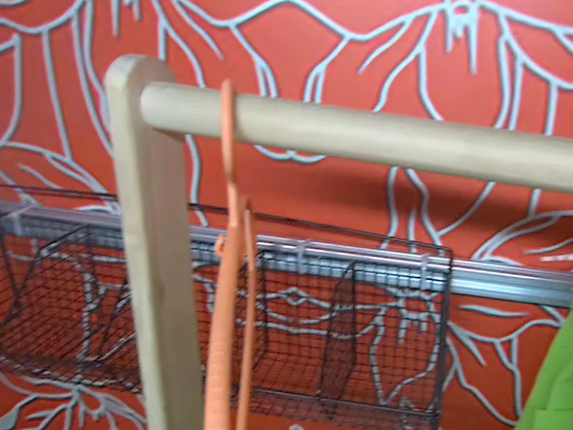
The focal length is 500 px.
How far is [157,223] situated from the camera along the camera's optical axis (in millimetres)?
382

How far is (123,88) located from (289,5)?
25.9cm

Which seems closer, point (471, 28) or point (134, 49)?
point (471, 28)

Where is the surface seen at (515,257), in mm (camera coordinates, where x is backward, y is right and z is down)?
(-525, 257, 43)

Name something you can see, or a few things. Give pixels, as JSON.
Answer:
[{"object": "empty orange hanger", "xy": [226, 368]}]

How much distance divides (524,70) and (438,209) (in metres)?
0.17

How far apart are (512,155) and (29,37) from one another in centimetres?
59.7

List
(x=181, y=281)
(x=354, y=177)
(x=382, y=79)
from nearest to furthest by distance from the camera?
(x=181, y=281) → (x=382, y=79) → (x=354, y=177)

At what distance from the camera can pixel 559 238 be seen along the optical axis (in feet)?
1.64

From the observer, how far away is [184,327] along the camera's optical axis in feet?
1.38

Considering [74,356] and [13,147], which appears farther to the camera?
[74,356]

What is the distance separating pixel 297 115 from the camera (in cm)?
31.2

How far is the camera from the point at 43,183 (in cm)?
74.1

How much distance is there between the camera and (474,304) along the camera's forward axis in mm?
561

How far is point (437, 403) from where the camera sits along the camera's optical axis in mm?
508

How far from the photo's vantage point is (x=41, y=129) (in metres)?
0.72

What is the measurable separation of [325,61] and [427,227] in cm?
19.8

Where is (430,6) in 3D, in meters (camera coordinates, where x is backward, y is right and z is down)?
(-0.494, 0.143, -0.192)
